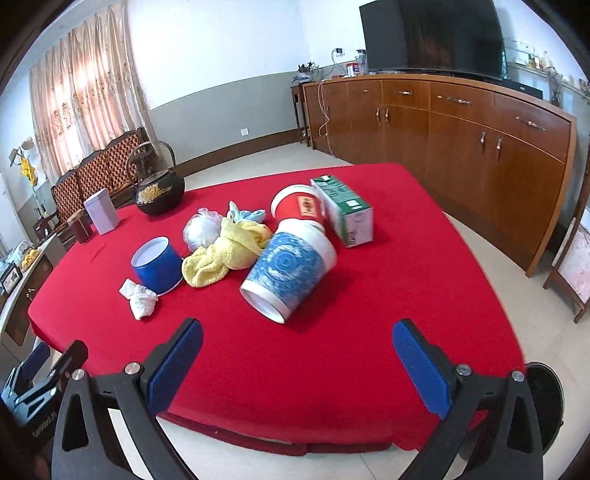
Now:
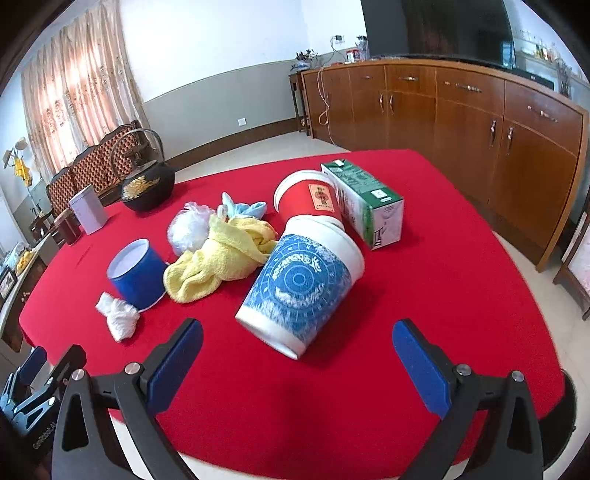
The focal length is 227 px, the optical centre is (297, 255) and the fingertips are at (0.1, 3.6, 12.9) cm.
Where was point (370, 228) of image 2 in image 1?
[345, 230]
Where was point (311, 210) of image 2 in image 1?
[298, 215]
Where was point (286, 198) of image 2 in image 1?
[281, 206]
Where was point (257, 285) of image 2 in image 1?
[255, 267]
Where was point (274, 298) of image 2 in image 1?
[267, 273]
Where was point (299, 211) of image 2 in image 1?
[290, 216]
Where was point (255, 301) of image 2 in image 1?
[254, 276]
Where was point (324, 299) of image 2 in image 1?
[303, 277]
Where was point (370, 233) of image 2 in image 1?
[345, 233]
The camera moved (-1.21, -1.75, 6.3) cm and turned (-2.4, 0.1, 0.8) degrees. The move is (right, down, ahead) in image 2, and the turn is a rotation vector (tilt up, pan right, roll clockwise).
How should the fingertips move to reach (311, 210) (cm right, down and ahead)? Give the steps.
Match in image 1: (298, 215)
Lens distortion: small
Without the rotation = (298, 215) rotated by (2.4, -0.1, -0.8) degrees = (297, 205)
Shift in x = 297 - 311 = -14 px
Pixels from centre = 297 - 297 = 0 px
Depth = (focal length * move right - pixels from centre * move ahead) / shift = (227 * (-1.21) - 0 * 6.3) / (-14) = (-274.67 - 0) / (-14) = -274.67 / (-14) = 19.6 cm
Right of the camera = (x - centre x) * depth / focal length = (311 - 297) * 19.6 / 227 = 1.2 cm
Down from the camera = (y - centre y) * depth / focal length = (210 - 255) * 19.6 / 227 = -3.9 cm
Offset = (right, down, depth) - fingertips = (1.2, -3.9, 19.6) - (0.1, 3.6, 12.9) = (1.1, -7.5, 6.7) cm
Would the fingertips close on that exact spot? no
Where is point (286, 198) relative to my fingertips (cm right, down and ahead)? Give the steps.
Match in image 1: (281, 206)
Lens distortion: small
Without the rotation = (281, 206) rotated by (2.4, -0.1, -0.8) degrees = (280, 196)
Shift in x = 280 - 286 = -6 px, too small to triangulate
Estimated depth ~ 23.4 cm
Right of the camera = (x - centre x) * depth / focal length = (286 - 297) * 23.4 / 227 = -1.1 cm
Down from the camera = (y - centre y) * depth / focal length = (198 - 255) * 23.4 / 227 = -5.9 cm
Offset = (right, down, depth) - fingertips = (-1.1, -5.9, 23.4) - (0.1, 3.6, 12.9) = (-1.2, -9.5, 10.5) cm
Would the fingertips close on that exact spot? no
